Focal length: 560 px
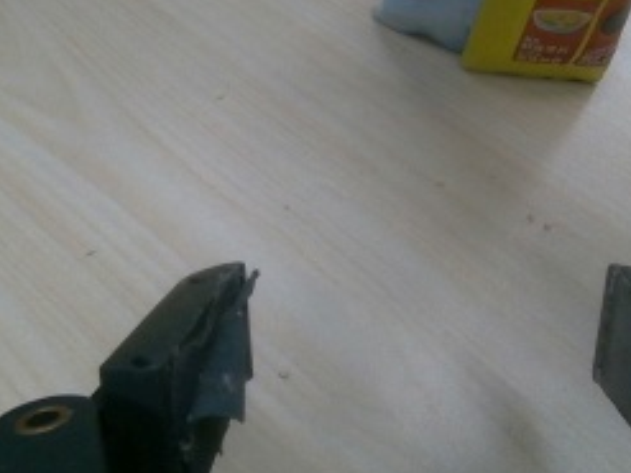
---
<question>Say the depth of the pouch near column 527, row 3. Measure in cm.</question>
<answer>14.2 cm</answer>
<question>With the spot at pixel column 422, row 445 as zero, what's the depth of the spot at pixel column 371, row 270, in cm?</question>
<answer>2.2 cm</answer>
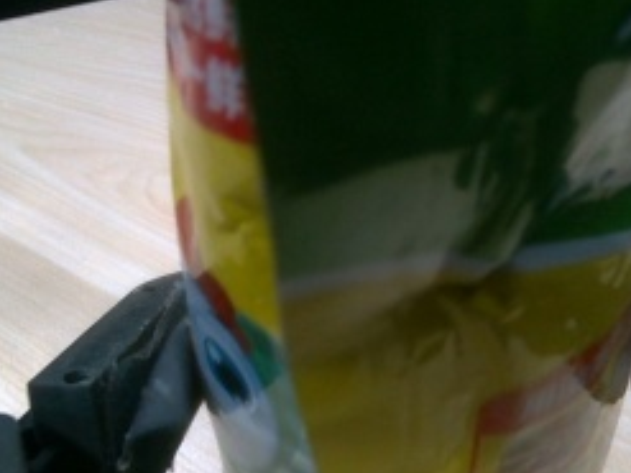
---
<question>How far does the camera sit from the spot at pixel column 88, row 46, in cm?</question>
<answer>47.2 cm</answer>
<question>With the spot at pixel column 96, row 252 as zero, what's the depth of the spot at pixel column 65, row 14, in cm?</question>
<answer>33.6 cm</answer>
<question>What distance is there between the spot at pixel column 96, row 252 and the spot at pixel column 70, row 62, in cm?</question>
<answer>26.9 cm</answer>
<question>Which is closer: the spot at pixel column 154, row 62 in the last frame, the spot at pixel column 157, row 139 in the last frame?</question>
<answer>the spot at pixel column 157, row 139 in the last frame</answer>
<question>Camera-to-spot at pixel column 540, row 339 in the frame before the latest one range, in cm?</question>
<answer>12.8 cm</answer>
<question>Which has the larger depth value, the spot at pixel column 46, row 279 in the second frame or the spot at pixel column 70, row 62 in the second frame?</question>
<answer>the spot at pixel column 70, row 62 in the second frame</answer>
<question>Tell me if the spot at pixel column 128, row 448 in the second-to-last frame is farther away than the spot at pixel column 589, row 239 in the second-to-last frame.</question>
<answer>nope</answer>
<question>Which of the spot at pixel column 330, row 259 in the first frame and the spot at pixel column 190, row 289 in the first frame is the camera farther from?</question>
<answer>the spot at pixel column 330, row 259 in the first frame</answer>
